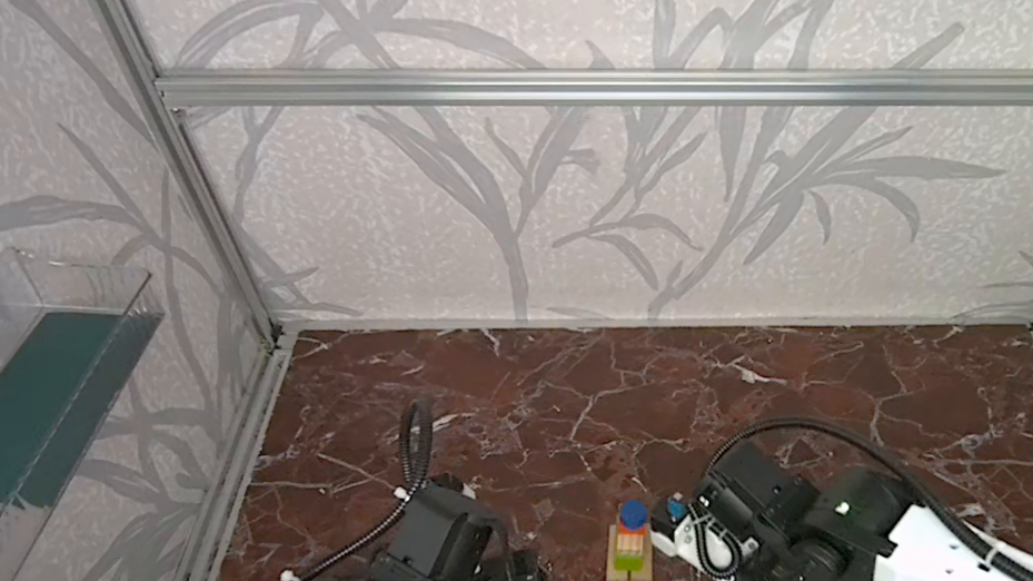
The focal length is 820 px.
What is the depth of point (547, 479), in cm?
107.7
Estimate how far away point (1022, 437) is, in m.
1.115
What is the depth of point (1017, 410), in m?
1.136
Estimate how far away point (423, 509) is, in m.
0.584
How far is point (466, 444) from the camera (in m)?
1.110
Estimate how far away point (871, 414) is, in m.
1.144
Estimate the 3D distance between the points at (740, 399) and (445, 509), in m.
0.654
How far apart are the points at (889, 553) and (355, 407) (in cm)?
83.0
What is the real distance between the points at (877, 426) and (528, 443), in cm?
47.8
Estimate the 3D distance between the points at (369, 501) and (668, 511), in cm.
49.2
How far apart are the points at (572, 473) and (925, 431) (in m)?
0.488
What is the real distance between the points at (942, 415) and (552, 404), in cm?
54.6
